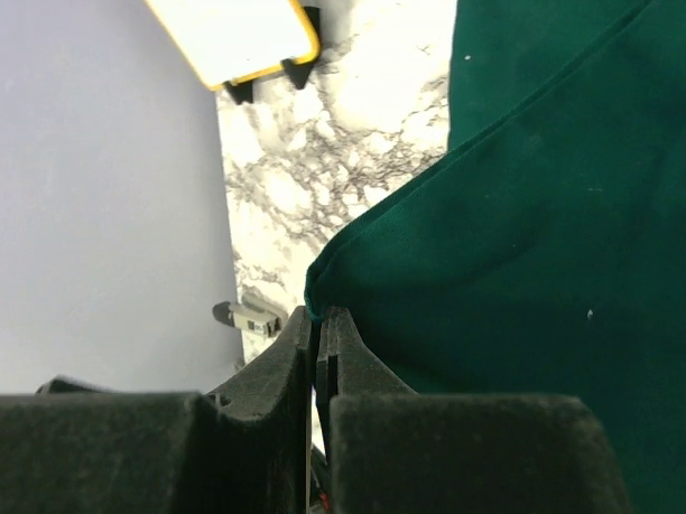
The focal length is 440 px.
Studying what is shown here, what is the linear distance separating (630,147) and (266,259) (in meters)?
0.491

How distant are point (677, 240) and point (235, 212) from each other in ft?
1.933

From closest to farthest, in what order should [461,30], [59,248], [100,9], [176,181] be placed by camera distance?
[461,30], [100,9], [59,248], [176,181]

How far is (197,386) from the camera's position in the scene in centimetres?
80.8

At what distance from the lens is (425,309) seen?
171 millimetres

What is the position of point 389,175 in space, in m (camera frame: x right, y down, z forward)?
(0.039, -0.069, 0.375)

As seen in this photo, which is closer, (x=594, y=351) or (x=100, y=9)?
(x=594, y=351)

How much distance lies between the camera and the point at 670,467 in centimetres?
19.8

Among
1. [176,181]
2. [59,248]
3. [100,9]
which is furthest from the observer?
[176,181]

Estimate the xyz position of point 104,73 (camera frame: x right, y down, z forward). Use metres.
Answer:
(-0.329, -0.254, 0.603)

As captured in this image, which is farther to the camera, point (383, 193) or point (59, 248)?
point (59, 248)

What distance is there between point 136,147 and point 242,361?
1.389 feet

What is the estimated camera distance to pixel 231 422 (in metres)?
0.038

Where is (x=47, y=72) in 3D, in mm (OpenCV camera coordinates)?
(-384, -241, 568)

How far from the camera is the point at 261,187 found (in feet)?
1.943

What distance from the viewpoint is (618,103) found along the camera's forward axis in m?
0.198

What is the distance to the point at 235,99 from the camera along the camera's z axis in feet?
1.739

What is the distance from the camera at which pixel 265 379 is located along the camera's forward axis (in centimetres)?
8.5

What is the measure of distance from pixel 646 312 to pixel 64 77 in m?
0.687

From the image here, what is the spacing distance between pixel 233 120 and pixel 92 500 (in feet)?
2.127

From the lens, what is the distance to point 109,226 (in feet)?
2.154

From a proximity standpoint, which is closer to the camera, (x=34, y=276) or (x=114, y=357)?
(x=34, y=276)

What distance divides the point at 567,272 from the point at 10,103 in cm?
66.5
